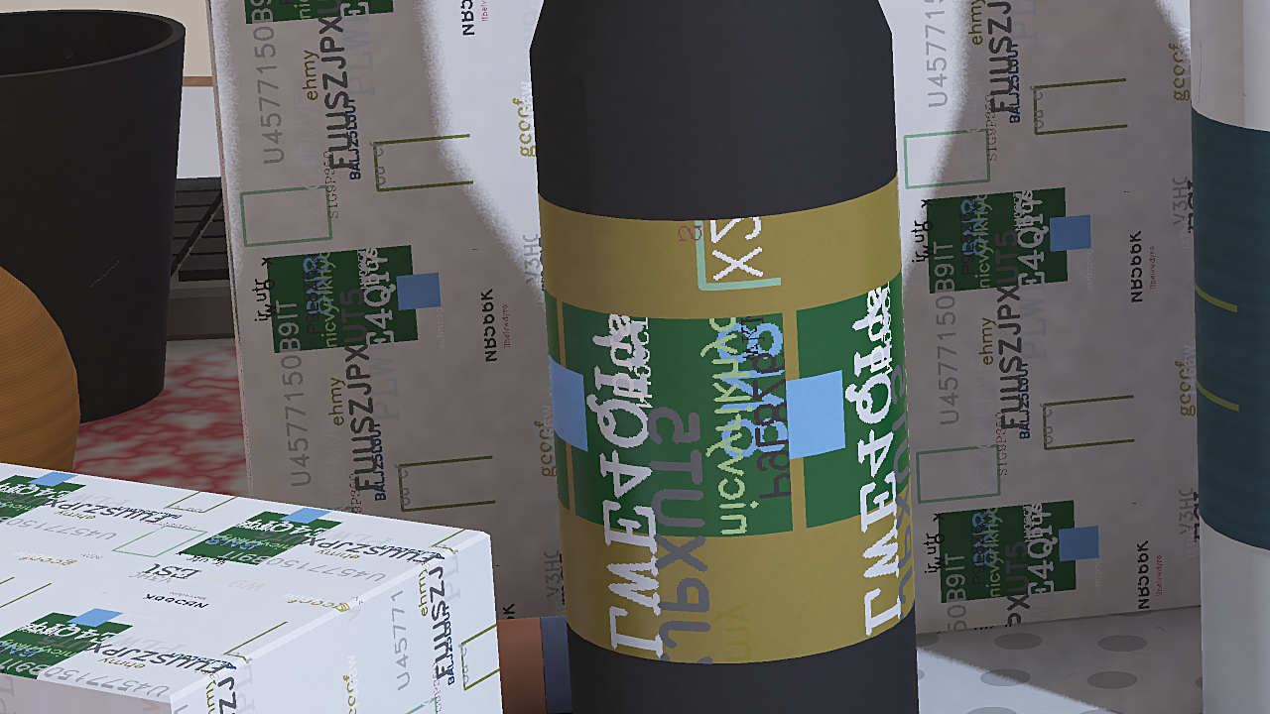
Query: Estimate depth: the spot at pixel [1038, 601].
A) 76.1 cm
B) 44.6 cm
Result: A
Query: Find the distance between the spot at pixel [701, 647] and the camera.
A) 124.2 cm
B) 63.5 cm
Result: B
Query: Assess if the spot at pixel [704, 251] is at a larger distance from the camera than the spot at pixel [67, 449].
A) Yes
B) No
Result: B
Query: Distance, the spot at pixel [67, 449] to the spot at pixel [737, 47]?
A) 25.9 cm
B) 16.7 cm
C) 10.8 cm
Result: A
Query: Can you tell how far the spot at pixel [737, 102] is from the camera?
A) 209.6 cm
B) 61.0 cm
C) 113.1 cm
Result: B
Query: Between the spot at pixel [594, 380] and the spot at pixel [737, 102], how far is it?
A) 2.6 cm
B) 1.3 cm
C) 5.4 cm
D) 11.3 cm
Result: C
Query: depth of the spot at pixel [737, 47]
A) 106.2 cm
B) 60.9 cm
Result: B
